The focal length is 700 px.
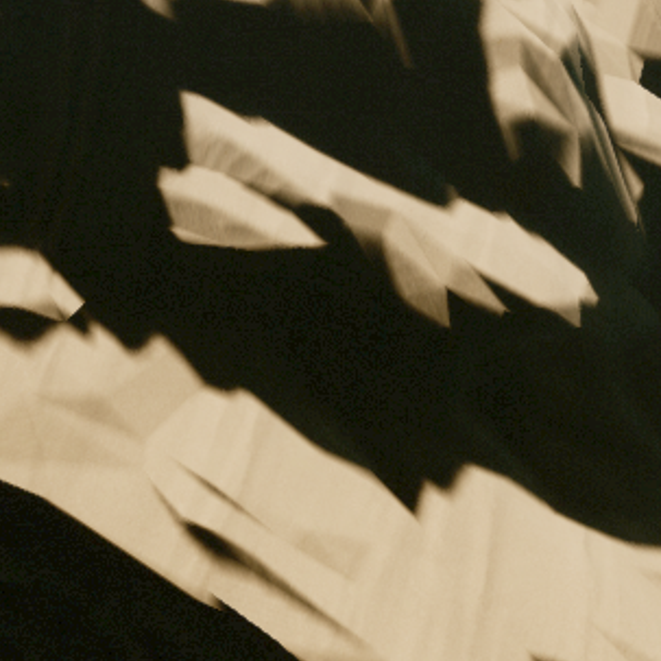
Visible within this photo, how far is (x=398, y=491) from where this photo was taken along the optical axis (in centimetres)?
861

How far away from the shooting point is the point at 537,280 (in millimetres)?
8800

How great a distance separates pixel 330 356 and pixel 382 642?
3.69 m

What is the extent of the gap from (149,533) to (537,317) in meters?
5.44

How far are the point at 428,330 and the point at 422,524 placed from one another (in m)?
2.42

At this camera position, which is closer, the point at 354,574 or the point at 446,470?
the point at 354,574

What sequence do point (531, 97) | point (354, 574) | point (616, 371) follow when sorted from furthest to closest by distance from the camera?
point (616, 371)
point (531, 97)
point (354, 574)

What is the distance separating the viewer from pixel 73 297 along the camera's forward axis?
29.0 ft

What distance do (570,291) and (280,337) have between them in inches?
150

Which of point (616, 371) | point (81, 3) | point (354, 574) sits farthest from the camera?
point (616, 371)

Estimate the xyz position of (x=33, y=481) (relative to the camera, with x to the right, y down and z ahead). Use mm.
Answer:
(-3465, 1787, 8036)

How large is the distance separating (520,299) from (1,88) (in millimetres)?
7054

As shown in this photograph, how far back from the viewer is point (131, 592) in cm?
872

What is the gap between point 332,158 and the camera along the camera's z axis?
8980 millimetres

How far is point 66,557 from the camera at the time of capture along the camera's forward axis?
870 centimetres

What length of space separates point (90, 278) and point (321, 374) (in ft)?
10.6

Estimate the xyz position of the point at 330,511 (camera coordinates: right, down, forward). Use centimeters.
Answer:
(0, 218, 813)

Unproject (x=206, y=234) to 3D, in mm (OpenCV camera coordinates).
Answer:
(-1489, -1109, 8535)

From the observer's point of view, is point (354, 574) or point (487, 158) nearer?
point (354, 574)

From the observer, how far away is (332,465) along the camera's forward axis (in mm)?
8490

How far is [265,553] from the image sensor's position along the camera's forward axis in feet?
25.4

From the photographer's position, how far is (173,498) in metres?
8.02

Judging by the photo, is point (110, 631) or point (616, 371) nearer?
point (110, 631)
